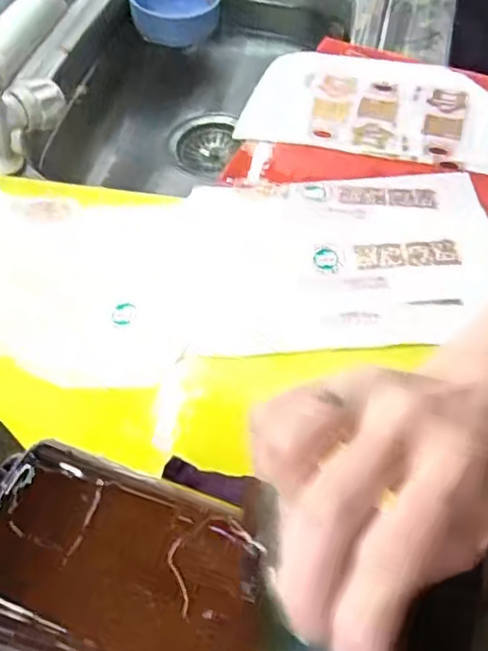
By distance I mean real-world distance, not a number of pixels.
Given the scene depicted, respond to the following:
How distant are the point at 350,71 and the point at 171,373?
35.9 cm

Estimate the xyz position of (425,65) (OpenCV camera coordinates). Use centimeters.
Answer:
(17.4, -24.7, 58.0)

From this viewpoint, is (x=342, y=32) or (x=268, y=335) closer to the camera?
(x=268, y=335)

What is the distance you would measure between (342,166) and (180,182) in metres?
0.234

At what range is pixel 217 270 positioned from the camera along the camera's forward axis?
17.75 inches

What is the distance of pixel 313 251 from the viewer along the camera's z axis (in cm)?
45.4

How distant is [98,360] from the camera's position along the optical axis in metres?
0.418

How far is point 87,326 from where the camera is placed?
0.435 metres

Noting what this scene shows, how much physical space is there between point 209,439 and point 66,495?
150mm

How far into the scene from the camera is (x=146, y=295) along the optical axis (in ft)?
1.457

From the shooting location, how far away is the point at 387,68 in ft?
1.896

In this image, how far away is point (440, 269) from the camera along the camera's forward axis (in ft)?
1.440

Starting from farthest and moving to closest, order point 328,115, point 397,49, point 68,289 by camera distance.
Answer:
1. point 397,49
2. point 328,115
3. point 68,289

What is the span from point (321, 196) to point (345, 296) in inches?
3.93

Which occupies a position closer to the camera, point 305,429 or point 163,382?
point 305,429

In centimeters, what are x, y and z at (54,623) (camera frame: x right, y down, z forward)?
(-7.0, 11.0, 23.5)

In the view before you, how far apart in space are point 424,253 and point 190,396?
0.199 metres

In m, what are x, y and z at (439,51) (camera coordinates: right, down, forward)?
(0.196, -0.275, 0.609)

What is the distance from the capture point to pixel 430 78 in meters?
0.569

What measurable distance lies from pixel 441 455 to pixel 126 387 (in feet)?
0.825

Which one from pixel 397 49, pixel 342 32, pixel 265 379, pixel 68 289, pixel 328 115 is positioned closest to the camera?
pixel 265 379

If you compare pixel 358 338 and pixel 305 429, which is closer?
pixel 305 429

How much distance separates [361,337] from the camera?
0.411m
